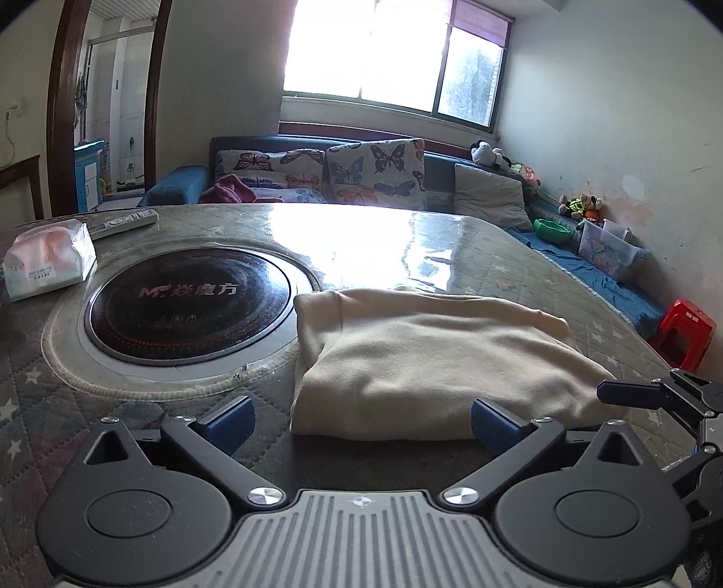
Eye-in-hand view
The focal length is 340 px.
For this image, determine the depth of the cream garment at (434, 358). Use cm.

The cream garment at (434, 358) sits about 25.0cm away.

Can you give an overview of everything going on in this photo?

A robot gripper is in the foreground, facing a table with a quilted cover, a piece of cream fabric and a round black panel set into the top. Behind it is a blue sofa with patterned cushions beneath a bright window. Soft toys, a clear plastic tub and a red stool are over on the right.

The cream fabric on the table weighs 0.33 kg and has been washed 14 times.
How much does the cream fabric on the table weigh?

0.33 kg

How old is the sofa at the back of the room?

The photo doesn't show how old the sofa is, so I can't tell.

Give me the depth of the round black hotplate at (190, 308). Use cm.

The round black hotplate at (190, 308) sits about 30.2cm away.

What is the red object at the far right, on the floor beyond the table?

It is a red plastic stool.

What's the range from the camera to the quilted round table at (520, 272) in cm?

50.9cm, roughly.

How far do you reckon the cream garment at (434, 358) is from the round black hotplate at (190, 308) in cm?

About 23.5cm apart.

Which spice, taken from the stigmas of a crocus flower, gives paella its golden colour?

Saffron

